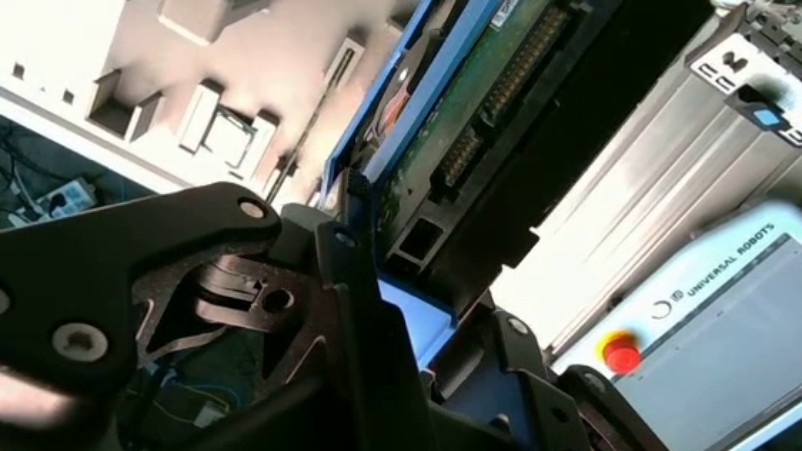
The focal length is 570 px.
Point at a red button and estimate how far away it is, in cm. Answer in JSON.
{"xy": [621, 353], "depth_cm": 48.2}
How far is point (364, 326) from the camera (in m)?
0.09
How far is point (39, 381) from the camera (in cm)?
6.3
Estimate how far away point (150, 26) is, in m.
0.41
